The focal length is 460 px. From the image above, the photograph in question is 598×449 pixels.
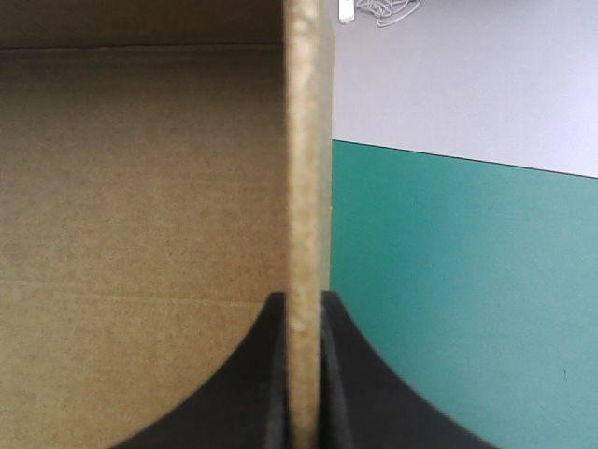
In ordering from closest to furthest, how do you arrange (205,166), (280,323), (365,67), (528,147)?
(280,323) → (205,166) → (528,147) → (365,67)

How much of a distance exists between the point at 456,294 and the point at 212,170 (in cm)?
36.8

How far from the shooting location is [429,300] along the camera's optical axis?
48.4cm

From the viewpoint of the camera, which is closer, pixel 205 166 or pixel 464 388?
pixel 205 166

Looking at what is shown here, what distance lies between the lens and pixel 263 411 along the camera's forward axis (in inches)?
2.68

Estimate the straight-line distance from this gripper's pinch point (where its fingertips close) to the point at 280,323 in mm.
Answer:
25

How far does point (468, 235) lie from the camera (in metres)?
0.512

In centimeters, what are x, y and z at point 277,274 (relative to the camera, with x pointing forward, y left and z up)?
(18.8, 0.9, -2.9)

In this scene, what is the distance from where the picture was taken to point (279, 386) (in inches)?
3.01

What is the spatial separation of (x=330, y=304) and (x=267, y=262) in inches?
3.19

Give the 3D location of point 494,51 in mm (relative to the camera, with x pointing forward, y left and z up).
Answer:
(655, -277, 212)

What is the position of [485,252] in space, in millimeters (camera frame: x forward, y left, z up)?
(494, -199, -52)

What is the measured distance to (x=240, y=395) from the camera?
0.240 ft

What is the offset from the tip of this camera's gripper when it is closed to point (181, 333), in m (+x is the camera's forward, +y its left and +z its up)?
(0.066, 0.049, -0.021)

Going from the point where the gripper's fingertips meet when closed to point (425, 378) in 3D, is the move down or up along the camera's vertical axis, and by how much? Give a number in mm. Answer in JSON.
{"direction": "down", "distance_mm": 134}

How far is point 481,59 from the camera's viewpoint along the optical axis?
657 millimetres

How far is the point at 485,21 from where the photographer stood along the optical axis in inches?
27.43

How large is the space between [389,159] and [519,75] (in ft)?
0.673

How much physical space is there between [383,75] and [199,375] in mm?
614

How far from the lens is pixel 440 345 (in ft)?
1.483

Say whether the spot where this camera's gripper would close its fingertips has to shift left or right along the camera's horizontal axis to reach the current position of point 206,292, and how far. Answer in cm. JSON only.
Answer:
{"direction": "left", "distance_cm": 3.9}

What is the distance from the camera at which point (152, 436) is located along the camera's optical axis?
0.199 feet

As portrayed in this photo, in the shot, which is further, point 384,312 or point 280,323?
point 384,312

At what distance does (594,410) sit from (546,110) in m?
0.345

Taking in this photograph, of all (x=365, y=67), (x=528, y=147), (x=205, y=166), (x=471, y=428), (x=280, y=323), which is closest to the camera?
(x=280, y=323)

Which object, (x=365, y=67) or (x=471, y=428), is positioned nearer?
(x=471, y=428)

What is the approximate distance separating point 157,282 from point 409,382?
1.093 feet
